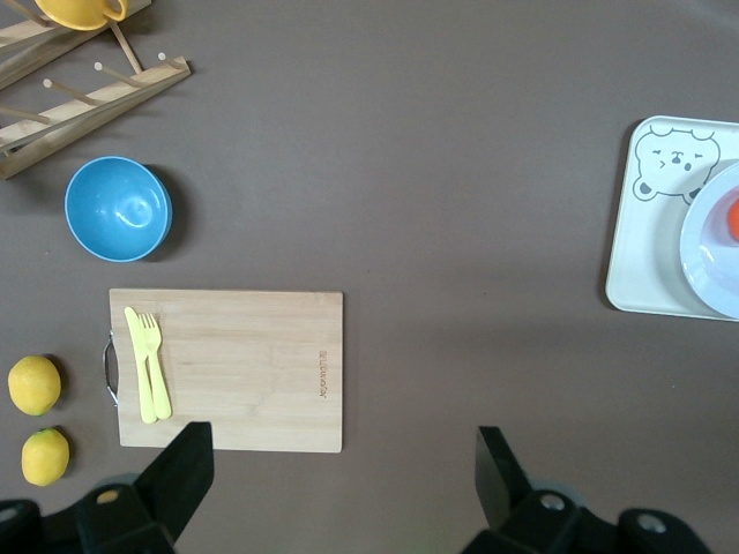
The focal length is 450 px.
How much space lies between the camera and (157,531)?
0.09 m

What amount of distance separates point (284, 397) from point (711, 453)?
63.8cm

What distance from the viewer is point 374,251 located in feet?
2.06

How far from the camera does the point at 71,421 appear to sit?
2.192 feet

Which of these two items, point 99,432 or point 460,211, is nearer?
point 460,211

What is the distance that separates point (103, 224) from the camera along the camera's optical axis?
0.60 m

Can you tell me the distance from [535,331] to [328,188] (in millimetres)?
356

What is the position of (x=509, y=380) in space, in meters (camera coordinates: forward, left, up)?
(0.650, -0.199, -0.143)

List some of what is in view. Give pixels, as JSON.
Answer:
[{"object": "orange", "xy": [732, 219]}]

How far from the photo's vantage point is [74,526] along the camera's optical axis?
0.10 m

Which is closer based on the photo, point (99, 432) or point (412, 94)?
point (412, 94)

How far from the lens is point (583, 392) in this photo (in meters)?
0.65

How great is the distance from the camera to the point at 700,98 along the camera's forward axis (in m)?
0.59

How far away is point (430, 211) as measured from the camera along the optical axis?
2.028 ft

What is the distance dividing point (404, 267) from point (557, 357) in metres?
0.26

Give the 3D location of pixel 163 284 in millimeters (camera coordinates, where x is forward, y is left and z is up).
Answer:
(636, 299, -4)

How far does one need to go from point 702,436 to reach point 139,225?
34.16 inches
